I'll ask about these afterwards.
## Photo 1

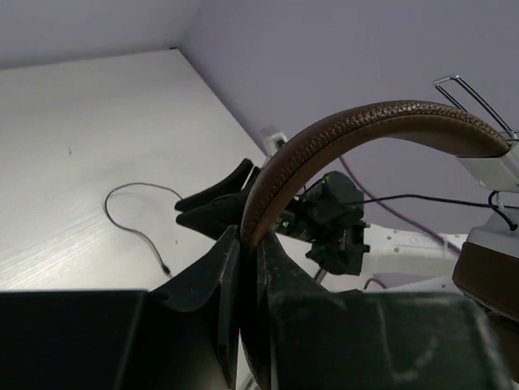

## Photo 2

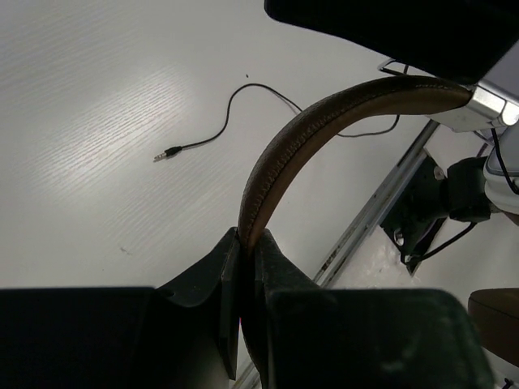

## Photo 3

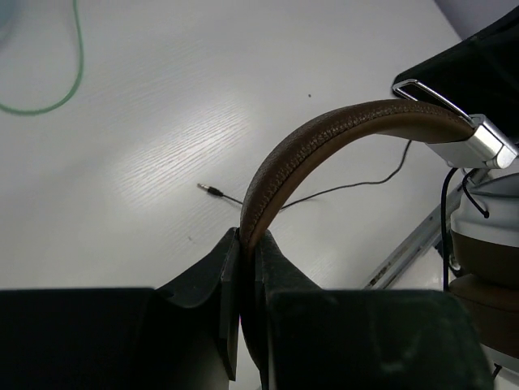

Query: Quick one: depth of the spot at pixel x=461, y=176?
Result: Around 557 mm
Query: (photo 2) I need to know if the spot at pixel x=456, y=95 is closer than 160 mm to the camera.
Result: Yes
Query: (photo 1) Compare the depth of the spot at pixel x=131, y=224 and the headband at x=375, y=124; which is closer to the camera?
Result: The headband at x=375, y=124
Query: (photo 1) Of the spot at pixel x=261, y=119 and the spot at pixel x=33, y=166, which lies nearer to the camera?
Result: The spot at pixel x=33, y=166
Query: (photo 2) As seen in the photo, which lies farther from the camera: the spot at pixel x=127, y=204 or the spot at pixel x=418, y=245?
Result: The spot at pixel x=418, y=245
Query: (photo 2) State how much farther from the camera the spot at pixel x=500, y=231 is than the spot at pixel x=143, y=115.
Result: Around 317 mm
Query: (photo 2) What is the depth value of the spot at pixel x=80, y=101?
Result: Around 333 mm
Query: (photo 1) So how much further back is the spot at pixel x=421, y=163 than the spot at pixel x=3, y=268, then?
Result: Around 305 mm
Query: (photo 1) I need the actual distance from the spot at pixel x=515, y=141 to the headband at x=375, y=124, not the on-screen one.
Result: Around 65 mm
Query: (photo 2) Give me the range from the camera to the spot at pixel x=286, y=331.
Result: Around 32 mm
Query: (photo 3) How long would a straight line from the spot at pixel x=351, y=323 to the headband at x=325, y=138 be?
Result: Around 95 mm
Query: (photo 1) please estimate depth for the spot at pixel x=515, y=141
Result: Around 138 mm
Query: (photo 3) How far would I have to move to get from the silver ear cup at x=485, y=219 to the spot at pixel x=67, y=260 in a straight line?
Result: Around 369 mm
